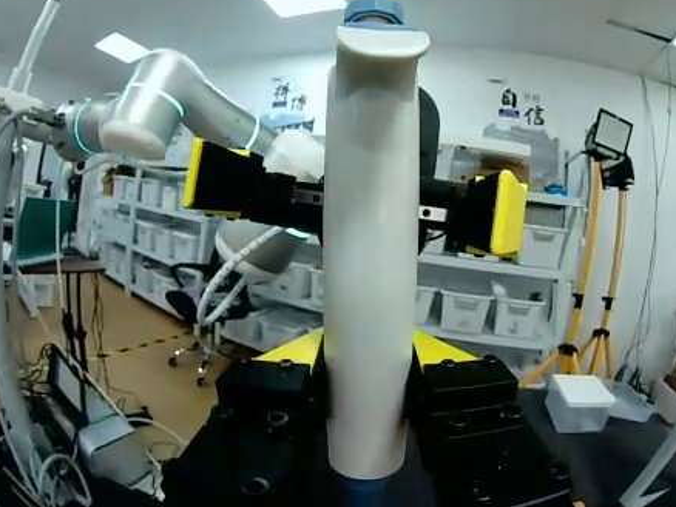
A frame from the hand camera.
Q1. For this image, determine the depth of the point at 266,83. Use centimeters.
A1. 279.6 centimeters

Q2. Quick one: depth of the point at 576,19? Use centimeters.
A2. 128.5 centimeters

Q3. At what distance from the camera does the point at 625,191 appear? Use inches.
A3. 53.8 inches

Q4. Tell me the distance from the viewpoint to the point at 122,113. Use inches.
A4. 15.6 inches

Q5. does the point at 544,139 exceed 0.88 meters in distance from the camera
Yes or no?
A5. yes

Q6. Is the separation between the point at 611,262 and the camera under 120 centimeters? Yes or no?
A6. no

